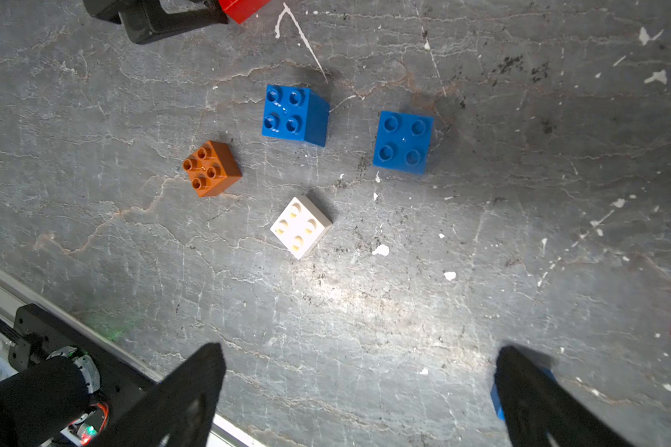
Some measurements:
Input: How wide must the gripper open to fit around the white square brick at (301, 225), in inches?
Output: 1.4 inches or so.
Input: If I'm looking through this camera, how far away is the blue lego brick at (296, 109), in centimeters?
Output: Depth: 18.1 centimeters.
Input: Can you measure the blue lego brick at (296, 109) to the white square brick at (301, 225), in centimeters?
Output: Best guess: 7.6 centimeters.
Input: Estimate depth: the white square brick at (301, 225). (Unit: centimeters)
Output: Roughly 20.4 centimeters.
